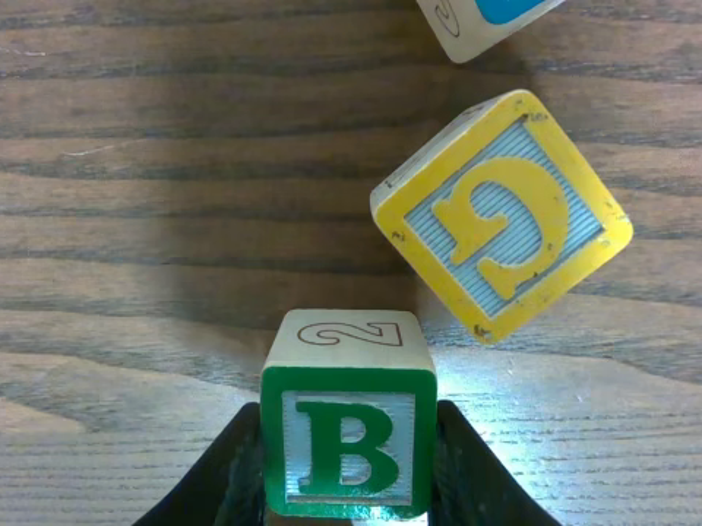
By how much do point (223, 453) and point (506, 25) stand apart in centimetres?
7.8

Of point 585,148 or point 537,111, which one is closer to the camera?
point 537,111

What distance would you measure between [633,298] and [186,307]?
0.335 ft

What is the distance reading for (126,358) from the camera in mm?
114

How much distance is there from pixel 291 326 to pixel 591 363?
0.070 m

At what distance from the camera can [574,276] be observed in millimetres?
76

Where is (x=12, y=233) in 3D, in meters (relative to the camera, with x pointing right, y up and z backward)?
(-0.079, 0.007, -0.107)

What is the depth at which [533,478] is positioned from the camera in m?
0.119

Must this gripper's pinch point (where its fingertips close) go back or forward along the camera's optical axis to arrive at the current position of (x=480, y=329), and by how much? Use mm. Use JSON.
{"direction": "back", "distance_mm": 17}

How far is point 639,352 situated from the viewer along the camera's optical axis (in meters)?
0.110

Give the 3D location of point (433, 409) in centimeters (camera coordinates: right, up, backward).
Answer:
(1.4, -2.4, -7.9)

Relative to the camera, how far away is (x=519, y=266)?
0.247ft

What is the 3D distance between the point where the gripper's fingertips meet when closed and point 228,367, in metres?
0.033

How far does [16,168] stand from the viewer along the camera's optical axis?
0.104 meters

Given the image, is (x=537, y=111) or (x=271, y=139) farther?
(x=271, y=139)

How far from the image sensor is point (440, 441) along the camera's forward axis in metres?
0.080

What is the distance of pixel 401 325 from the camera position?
0.100 metres

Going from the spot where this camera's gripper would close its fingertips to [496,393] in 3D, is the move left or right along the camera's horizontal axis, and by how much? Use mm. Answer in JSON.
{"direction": "right", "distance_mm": 38}

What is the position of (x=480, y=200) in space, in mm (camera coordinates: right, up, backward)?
(20, 10, -73)

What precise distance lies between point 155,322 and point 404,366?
6.4 centimetres

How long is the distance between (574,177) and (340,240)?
0.164 feet

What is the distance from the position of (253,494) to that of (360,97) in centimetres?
8.0

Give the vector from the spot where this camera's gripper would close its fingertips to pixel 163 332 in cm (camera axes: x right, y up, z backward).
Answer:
(-4.1, 1.7, -1.7)

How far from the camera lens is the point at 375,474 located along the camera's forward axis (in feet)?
0.263

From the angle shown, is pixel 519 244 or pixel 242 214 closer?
pixel 519 244
